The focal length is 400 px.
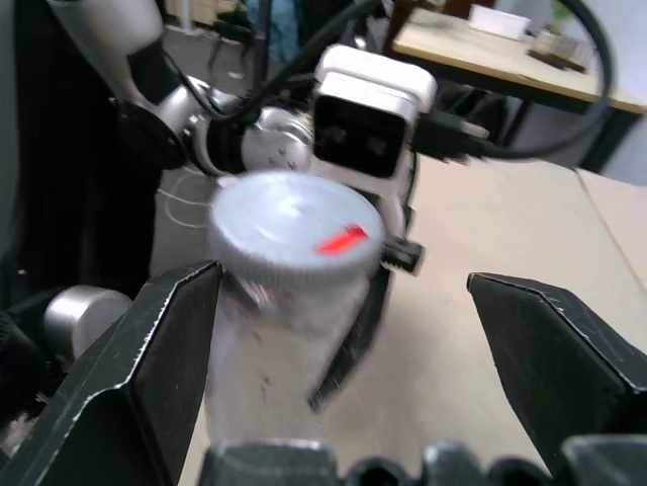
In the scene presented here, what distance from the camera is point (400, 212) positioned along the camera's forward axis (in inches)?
7.96

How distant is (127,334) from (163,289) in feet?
0.040

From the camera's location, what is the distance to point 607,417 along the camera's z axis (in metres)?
0.060

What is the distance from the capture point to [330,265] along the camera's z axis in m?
0.098

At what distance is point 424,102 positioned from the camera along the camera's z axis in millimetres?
159

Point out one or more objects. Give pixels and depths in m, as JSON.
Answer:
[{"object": "lid", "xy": [294, 228], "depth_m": 0.106}]

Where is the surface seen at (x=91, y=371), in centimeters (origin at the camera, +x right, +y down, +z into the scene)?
(-3.3, 1.9, 5.8)

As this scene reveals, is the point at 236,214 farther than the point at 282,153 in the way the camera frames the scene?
No

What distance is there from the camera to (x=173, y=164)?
349mm

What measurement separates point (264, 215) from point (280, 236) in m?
0.010

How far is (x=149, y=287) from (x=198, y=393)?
2.4 cm

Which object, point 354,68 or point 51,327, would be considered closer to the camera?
point 354,68

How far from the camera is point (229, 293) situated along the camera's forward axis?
0.353 ft

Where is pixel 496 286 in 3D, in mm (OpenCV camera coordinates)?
(41, 10, 90)

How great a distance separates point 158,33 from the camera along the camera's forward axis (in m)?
0.310

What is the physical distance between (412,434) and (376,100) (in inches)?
8.05

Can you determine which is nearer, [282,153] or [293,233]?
[293,233]

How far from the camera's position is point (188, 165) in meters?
0.348
